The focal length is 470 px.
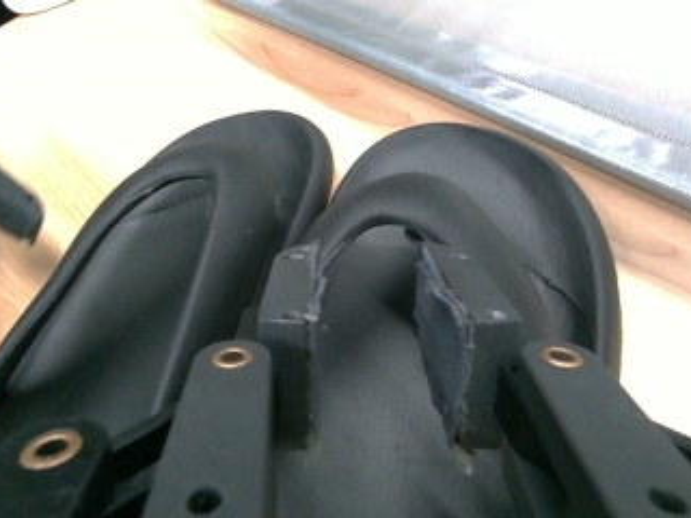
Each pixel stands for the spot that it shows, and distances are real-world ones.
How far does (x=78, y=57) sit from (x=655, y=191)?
404mm

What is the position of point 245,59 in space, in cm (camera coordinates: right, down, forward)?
(-6.8, -13.5, 31.5)

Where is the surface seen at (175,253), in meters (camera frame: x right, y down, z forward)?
(-0.069, -0.002, 0.189)

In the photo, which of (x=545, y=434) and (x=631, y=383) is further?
(x=631, y=383)

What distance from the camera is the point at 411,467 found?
12.5 cm

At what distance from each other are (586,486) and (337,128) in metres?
0.230

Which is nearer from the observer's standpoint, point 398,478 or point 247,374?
point 247,374

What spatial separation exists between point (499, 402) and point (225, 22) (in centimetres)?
35.8

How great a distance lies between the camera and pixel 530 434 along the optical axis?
6.8 cm

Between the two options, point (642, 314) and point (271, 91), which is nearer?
point (642, 314)

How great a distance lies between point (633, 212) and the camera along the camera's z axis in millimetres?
194

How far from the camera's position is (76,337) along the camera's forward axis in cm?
17.9

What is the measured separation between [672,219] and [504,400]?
159 millimetres

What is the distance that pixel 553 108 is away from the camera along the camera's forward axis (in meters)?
0.226

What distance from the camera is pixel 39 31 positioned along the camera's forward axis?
1.344ft

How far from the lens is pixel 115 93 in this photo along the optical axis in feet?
1.066

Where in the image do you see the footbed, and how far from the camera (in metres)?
(510, 203), 0.179 metres

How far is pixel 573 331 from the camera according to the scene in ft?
0.469
